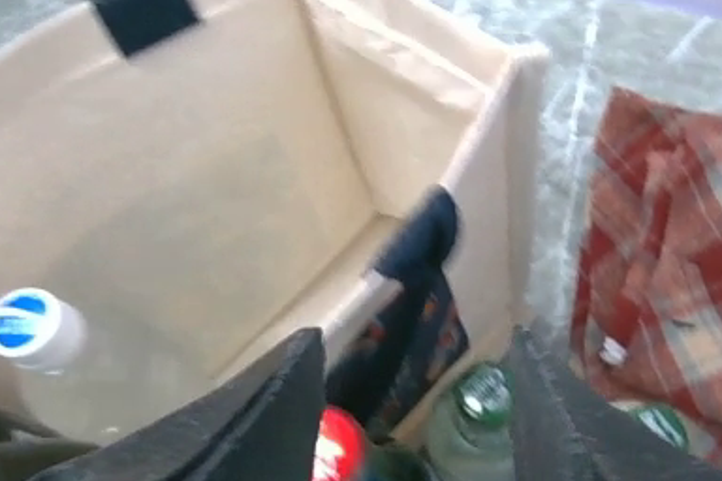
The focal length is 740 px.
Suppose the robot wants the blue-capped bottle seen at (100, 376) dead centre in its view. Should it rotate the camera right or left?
Left
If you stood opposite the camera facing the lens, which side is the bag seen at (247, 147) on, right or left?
Right
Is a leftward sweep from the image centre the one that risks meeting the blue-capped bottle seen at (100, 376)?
Yes
